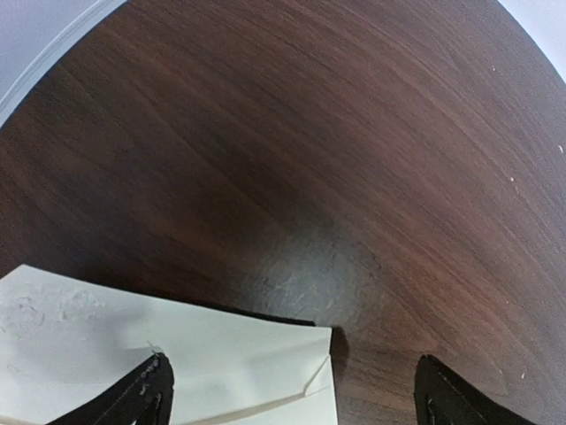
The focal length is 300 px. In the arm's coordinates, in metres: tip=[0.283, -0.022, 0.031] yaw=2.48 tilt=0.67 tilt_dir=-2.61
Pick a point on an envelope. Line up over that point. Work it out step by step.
Envelope: at (221, 372)
Where the gripper would land: (277, 358)
Offset right in the image ≈ -0.024 m
Offset up in the image ≈ -0.005 m
Image right, in the arm's axes = (cos(yaw), sin(yaw)) = (cos(2.48), sin(2.48)) = (-0.789, 0.614)
Image up, in the arm's axes = (-sin(yaw), cos(yaw)) = (-0.614, -0.789)
Move = offset right × image right + offset up × image up = -0.024 × (-0.789, 0.614) + (-0.005) × (-0.614, -0.789) = (0.022, -0.011) m
Target = tip + move = (0.283, -0.022) + (0.022, -0.011) = (0.305, -0.033) m
Distance to move = √(0.022² + (-0.011)²) = 0.025 m
Already lined up (within 0.02 m)? 0.025 ≥ 0.02, so no
